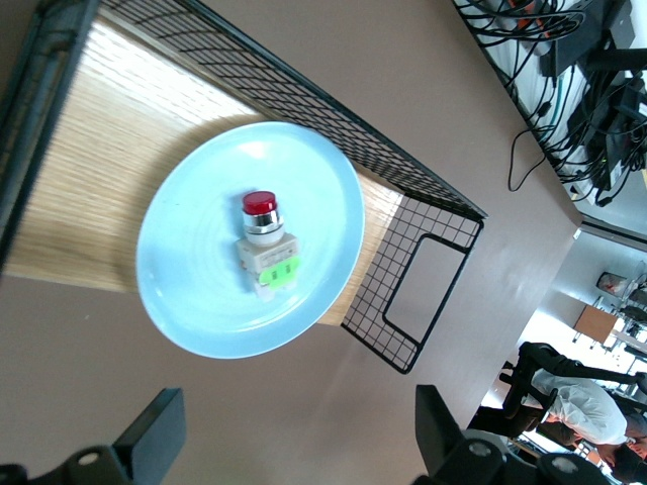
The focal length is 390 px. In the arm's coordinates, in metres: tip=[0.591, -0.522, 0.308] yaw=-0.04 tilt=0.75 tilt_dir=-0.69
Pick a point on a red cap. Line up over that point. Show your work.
Red cap: at (259, 202)
Where the gripper would land: (182, 254)
Error right in the image ≈ 0.052 m
Error up in the image ≈ 0.031 m
Image right, in the arm's axes = (cos(yaw), sin(yaw)) = (cos(-0.04), sin(-0.04)) = (0.999, -0.040)
Image up, in the arm's axes = (-sin(yaw), cos(yaw)) = (0.040, 0.999)
Move = error right * image right + error up * image up = 0.052 * (0.999, -0.040) + 0.031 * (0.040, 0.999) = (0.053, 0.029) m
Goal = tip + move = (0.591, -0.522) + (0.053, 0.029) = (0.644, -0.493) m
Distance to move = sqrt(0.053^2 + 0.029^2) = 0.060 m
Already lined up (within 0.02 m)? 0.060 >= 0.02, so no
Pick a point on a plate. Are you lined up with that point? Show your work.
Plate: at (200, 300)
Where the gripper would land: (182, 254)
Error right in the image ≈ 0.006 m
Error up in the image ≈ -0.041 m
Image right, in the arm's axes = (cos(yaw), sin(yaw)) = (cos(-0.04), sin(-0.04)) = (0.999, -0.040)
Image up, in the arm's axes = (-sin(yaw), cos(yaw)) = (0.040, 0.999)
Move = error right * image right + error up * image up = 0.006 * (0.999, -0.040) + (-0.041) * (0.040, 0.999) = (0.004, -0.041) m
Goal = tip + move = (0.591, -0.522) + (0.004, -0.041) = (0.595, -0.563) m
Distance to move = sqrt(0.004^2 + (-0.041)^2) = 0.041 m
Lined up (within 0.02 m)? 0.041 >= 0.02, so no
